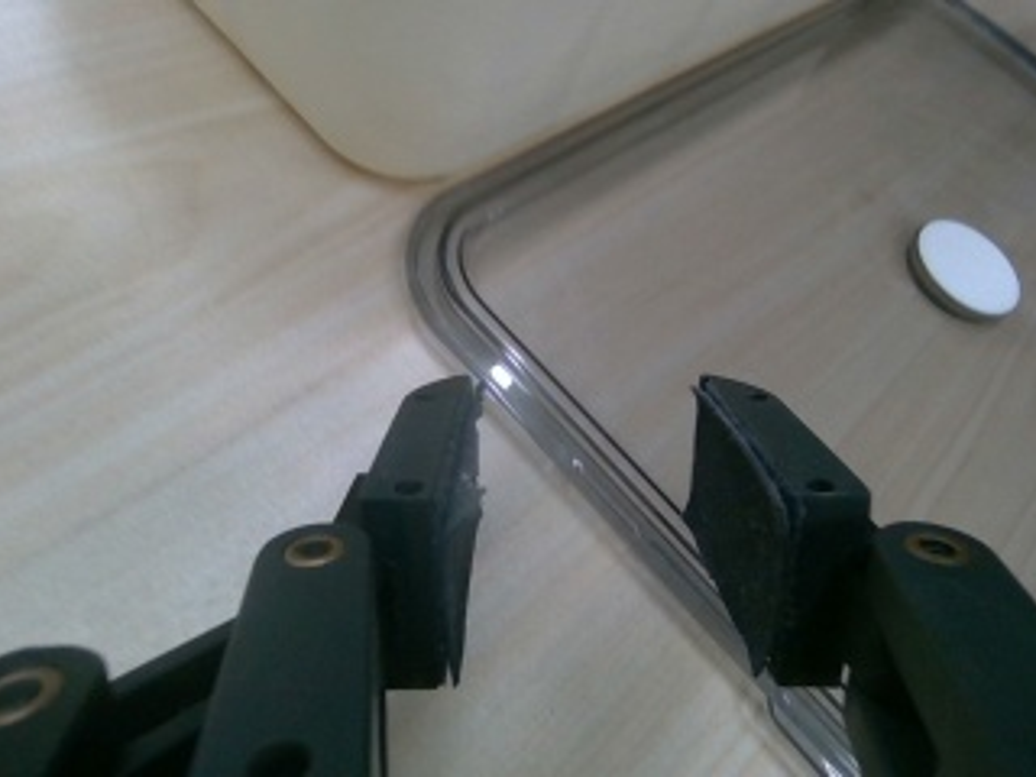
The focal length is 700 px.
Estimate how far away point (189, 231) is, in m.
0.15
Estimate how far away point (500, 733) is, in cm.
12.1
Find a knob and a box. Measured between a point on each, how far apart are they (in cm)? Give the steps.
Knob: at (966, 270), depth ≈ 21.0 cm
Box: at (480, 63), depth ≈ 14.5 cm
Difference in the image plane ≈ 14.7 cm
Depth difference = 21.0 - 14.5 = 6.5 cm
Straight-line distance = √(difference in the image plane² + depth difference²) = √(14.7² + 6.5²) = 16.1 cm
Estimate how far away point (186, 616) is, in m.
0.12
